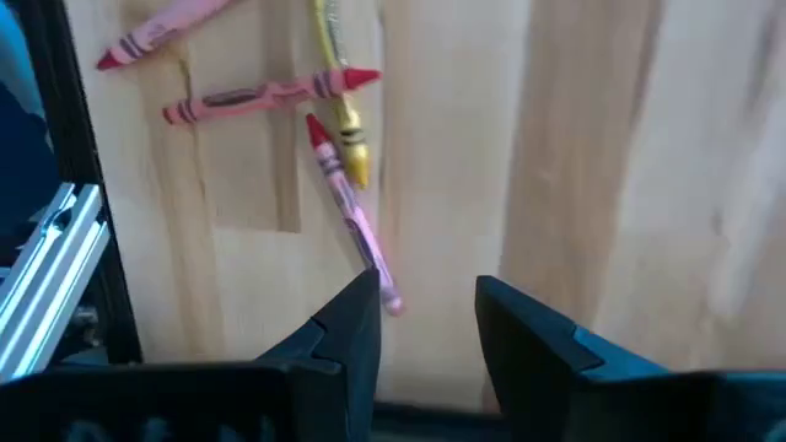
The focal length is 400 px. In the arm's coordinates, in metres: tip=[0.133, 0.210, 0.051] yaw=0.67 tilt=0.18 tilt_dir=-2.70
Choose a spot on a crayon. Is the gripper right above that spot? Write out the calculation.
Crayon: at (332, 167)
Going straight down, the gripper lands at: (452, 219)
Offset right in the image ≈ -0.051 m
Offset up in the image ≈ 0.021 m
Image right, in the arm's axes = (cos(yaw), sin(yaw)) = (cos(0.67), sin(0.67)) = (0.784, 0.621)
Image up, in the arm's axes = (-sin(yaw), cos(yaw)) = (-0.621, 0.784)
Move = offset right × image right + offset up × image up = -0.051 × (0.784, 0.621) + 0.021 × (-0.621, 0.784) = (-0.053, -0.015) m
Target = tip + move = (0.133, 0.210) + (-0.053, -0.015) = (0.080, 0.195) m
Length of the move = √((-0.053)² + (-0.015)²) = 0.055 m
Lined up (within 0.02 m)? 0.055 ≥ 0.02, so no
